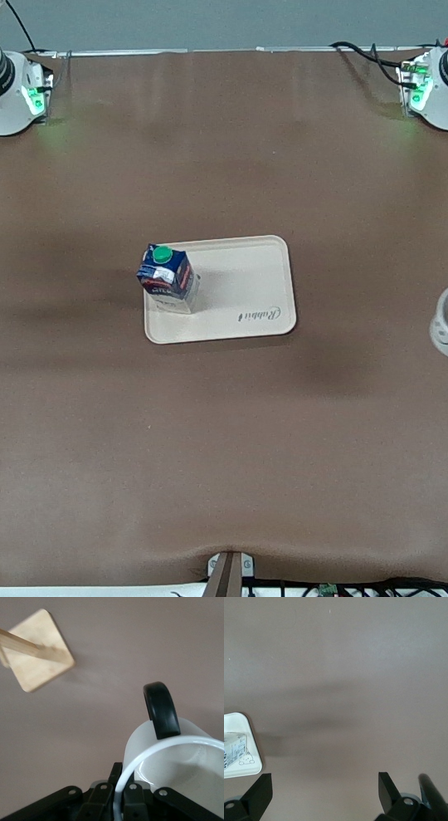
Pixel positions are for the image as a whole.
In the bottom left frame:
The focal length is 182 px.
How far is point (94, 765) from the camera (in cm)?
47.9
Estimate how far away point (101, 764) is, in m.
0.48
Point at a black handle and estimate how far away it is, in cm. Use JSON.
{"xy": [161, 709], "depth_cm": 11.4}
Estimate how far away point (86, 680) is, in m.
0.46
